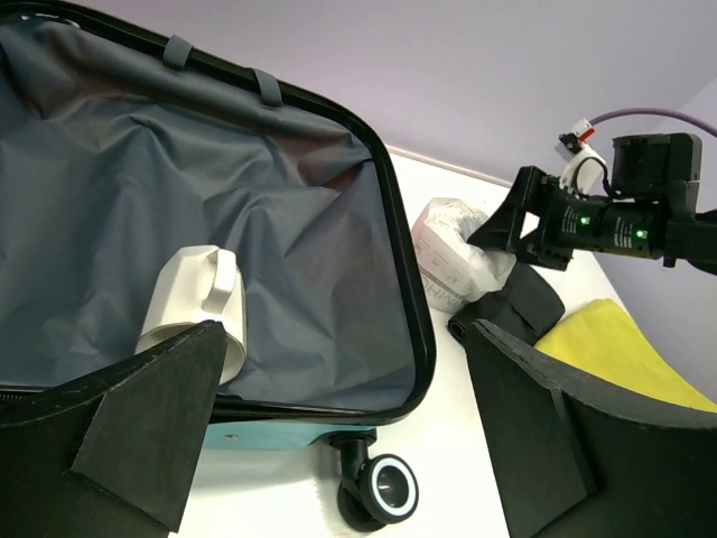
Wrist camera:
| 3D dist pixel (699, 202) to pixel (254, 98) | 81.2 centimeters |
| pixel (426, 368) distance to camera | 37.7 centimeters |
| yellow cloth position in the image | (611, 348) |
